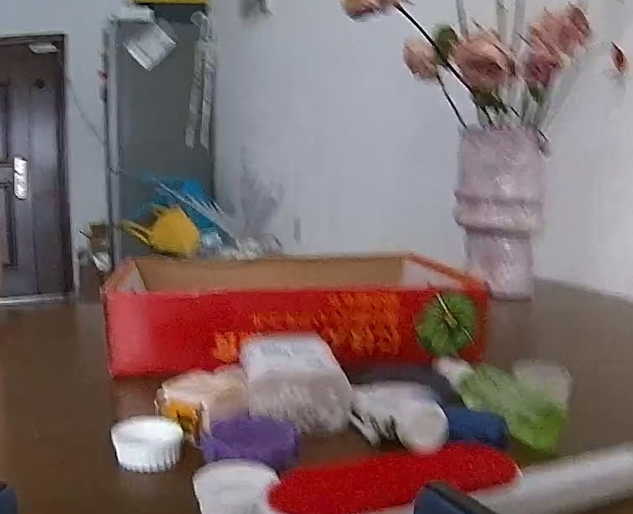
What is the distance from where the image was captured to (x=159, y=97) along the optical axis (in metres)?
3.226

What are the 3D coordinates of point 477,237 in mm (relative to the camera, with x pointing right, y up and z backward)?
(236, 32, -901)

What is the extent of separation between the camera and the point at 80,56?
4610mm

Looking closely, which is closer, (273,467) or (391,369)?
(273,467)

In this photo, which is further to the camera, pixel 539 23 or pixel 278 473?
pixel 539 23

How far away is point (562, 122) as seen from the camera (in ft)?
3.390

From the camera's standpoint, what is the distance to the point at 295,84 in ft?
7.361

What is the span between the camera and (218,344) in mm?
500

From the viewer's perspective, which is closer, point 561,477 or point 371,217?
point 561,477

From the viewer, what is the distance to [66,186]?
470.2 centimetres

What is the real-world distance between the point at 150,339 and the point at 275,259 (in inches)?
10.66

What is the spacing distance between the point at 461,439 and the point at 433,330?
0.187 m

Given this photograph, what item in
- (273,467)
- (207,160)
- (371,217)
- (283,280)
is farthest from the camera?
(207,160)

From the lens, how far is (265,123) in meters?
2.567

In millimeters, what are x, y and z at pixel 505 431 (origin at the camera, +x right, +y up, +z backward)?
(120, -104, -369)

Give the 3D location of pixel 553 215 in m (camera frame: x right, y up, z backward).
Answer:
(0.428, 0.082, -1.076)

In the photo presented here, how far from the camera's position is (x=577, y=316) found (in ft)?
2.480

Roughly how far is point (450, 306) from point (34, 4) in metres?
4.960

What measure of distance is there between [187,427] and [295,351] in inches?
3.65

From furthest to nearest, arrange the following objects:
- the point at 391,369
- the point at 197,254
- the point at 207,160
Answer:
the point at 207,160 > the point at 197,254 > the point at 391,369

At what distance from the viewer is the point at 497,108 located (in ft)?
2.792

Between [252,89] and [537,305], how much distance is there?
6.926ft

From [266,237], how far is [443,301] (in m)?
2.099
